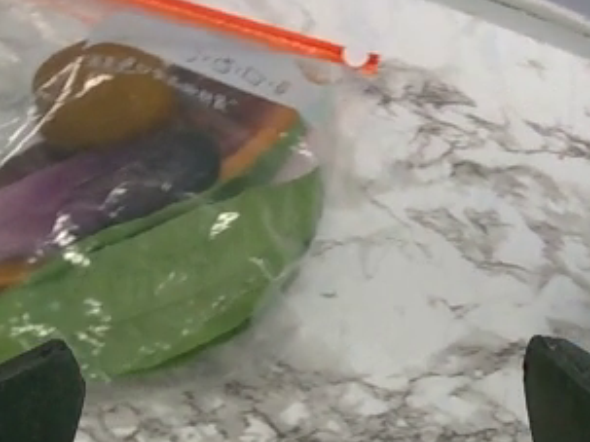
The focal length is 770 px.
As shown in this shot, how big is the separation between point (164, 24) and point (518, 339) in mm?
287

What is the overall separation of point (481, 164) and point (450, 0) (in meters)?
0.129

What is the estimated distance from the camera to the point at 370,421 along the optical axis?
43.3 centimetres

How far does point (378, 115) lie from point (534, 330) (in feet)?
0.566

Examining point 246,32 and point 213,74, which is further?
point 246,32

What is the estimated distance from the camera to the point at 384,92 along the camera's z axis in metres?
0.512

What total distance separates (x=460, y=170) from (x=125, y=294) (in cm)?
25.2

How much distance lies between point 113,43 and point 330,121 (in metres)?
0.152

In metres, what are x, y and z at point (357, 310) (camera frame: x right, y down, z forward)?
(0.038, 0.054, 0.454)

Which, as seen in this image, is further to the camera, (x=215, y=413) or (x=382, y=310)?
(x=382, y=310)

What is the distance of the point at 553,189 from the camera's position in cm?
52.4

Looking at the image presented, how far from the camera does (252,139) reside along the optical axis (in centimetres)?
39.9

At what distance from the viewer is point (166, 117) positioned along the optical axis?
38.6cm

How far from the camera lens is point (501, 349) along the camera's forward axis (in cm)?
47.1

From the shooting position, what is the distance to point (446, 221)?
0.492m

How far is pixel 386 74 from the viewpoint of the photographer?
51.8 centimetres

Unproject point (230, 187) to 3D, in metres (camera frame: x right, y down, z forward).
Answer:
(-0.031, -0.016, 0.376)

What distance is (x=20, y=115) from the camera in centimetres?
38.4

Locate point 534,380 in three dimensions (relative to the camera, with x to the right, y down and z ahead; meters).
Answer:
(0.046, 0.031, 0.142)

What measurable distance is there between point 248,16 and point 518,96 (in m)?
0.199

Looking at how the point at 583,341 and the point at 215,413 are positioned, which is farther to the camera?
the point at 583,341

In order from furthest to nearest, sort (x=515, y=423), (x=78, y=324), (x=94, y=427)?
(x=515, y=423) → (x=94, y=427) → (x=78, y=324)

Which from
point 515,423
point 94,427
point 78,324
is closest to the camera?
point 78,324
